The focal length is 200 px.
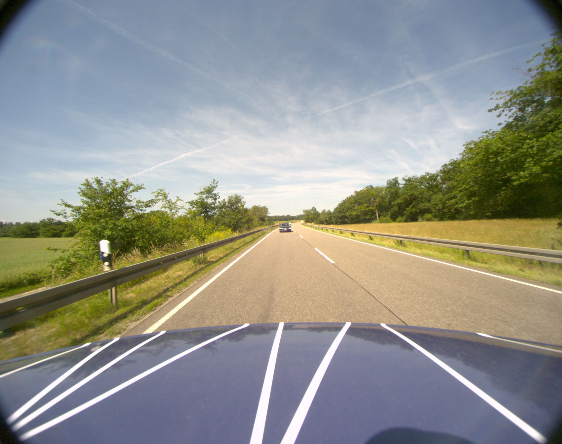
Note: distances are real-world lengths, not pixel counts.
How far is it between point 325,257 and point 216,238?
1141 centimetres

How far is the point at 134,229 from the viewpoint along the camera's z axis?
10458 mm

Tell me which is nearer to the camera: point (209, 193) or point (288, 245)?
point (288, 245)

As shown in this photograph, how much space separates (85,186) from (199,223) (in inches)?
533

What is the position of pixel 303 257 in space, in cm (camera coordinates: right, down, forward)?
(103, 155, 928)

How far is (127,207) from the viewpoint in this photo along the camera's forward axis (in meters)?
12.4

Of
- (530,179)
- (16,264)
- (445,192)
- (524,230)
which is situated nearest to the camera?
(530,179)

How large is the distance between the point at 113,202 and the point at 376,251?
13.6 metres

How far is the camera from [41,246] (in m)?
33.4

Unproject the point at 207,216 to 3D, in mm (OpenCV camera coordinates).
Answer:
(-9553, -993, 25241)

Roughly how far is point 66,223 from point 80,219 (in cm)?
225

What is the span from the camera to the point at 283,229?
3001 cm

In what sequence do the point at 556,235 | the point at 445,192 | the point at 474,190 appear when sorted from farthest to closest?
the point at 445,192 > the point at 556,235 > the point at 474,190

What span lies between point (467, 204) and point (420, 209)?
82.9 meters

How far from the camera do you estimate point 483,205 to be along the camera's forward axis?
30.5 ft

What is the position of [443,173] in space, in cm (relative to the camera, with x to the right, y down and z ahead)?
(5887, -1846, 7219)

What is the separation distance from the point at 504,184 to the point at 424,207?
274 feet

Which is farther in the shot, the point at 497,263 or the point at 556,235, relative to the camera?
the point at 556,235

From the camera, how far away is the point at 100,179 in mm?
10985

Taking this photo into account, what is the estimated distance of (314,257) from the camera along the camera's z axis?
9147mm

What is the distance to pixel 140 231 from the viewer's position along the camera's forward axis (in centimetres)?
1040

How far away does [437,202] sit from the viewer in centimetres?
6325

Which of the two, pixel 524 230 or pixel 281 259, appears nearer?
pixel 281 259
